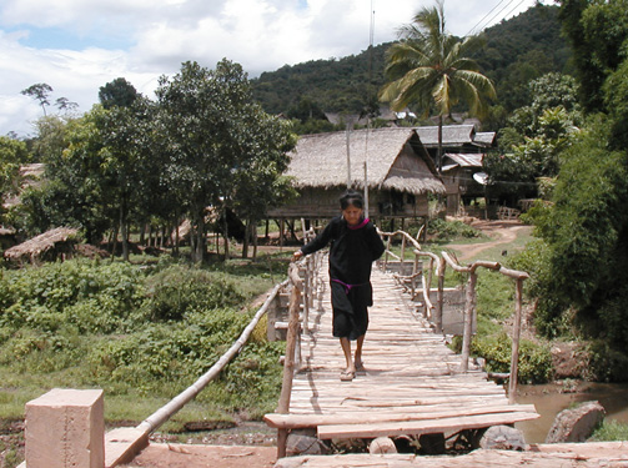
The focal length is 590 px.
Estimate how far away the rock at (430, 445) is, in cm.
398.2
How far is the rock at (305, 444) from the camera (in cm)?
338.5
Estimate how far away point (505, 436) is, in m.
3.211
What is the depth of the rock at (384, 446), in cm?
311.9
